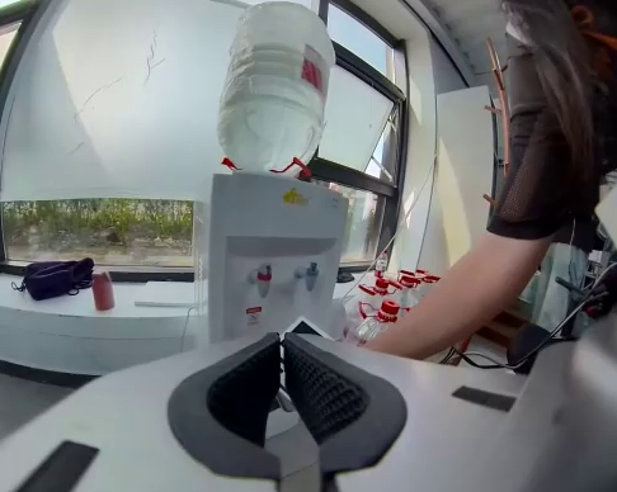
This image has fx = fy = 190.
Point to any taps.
column 263, row 278
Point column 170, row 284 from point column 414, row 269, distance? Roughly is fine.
63 inches
